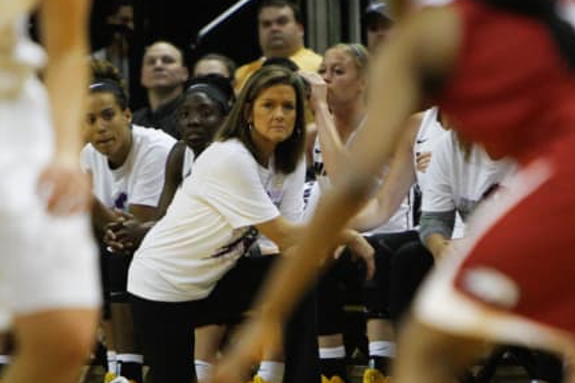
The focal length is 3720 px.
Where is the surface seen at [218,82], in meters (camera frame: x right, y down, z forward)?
(-0.36, -0.57, 19.23)

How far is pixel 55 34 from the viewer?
7.42 meters

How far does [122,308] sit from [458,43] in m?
12.0

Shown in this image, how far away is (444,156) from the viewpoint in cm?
1578

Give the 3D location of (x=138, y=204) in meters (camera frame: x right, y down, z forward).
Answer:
(-0.74, 0.07, 18.38)

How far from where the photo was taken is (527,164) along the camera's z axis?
6.39 meters

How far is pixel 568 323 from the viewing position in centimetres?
620

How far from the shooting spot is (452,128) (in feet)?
51.9

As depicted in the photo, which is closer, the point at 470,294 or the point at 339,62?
the point at 470,294

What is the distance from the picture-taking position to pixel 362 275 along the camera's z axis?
55.6 ft

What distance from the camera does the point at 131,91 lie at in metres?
26.3

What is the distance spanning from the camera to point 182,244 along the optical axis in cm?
1630

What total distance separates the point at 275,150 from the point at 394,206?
3.68 ft

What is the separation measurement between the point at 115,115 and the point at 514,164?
12.2 ft

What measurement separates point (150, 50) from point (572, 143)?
15.3 meters

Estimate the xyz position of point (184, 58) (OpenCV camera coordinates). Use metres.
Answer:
(-0.76, -0.99, 27.47)

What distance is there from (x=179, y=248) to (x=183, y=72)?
16.9 ft

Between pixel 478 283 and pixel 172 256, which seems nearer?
pixel 478 283

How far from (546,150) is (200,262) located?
32.9 feet

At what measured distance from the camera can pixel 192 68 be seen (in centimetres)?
2537

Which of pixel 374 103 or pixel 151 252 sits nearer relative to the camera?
pixel 374 103
